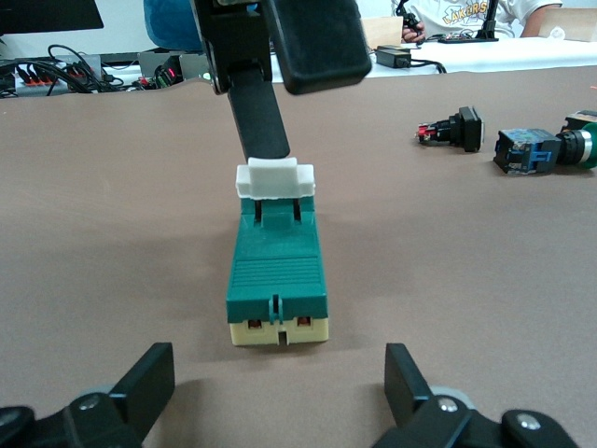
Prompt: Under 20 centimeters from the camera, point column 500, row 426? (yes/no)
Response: Yes

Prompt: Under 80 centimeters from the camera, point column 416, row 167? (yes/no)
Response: Yes

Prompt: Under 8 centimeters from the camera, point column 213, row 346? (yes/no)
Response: No

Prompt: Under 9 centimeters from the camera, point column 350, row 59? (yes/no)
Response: No

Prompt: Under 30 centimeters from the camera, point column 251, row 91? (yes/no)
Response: Yes

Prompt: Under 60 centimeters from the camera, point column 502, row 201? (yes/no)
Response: Yes

